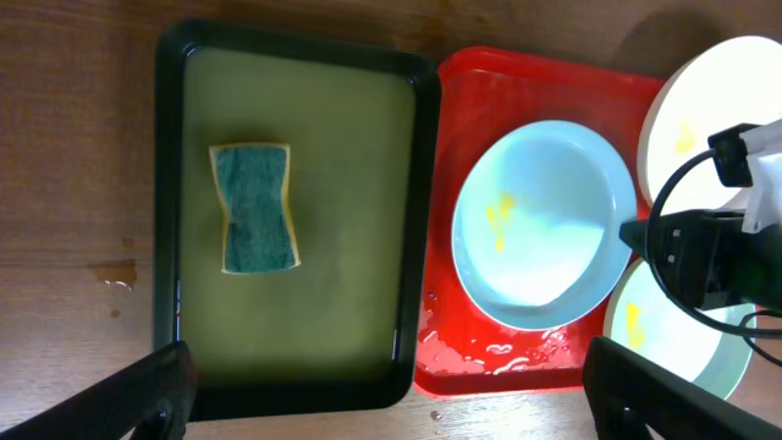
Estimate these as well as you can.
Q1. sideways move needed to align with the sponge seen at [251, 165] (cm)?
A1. That's 9.7 centimetres left.

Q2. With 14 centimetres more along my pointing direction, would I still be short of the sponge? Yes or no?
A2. Yes

